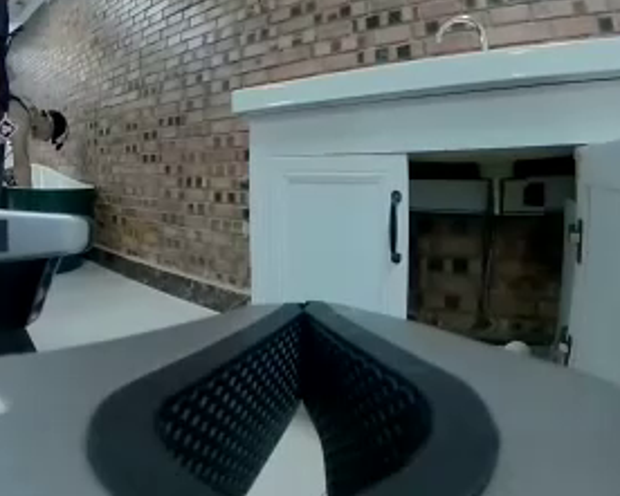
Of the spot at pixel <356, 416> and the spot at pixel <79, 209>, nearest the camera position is the spot at pixel <356, 416>.
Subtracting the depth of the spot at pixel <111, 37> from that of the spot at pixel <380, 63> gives -80.0cm.
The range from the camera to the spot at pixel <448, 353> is 9.1cm.
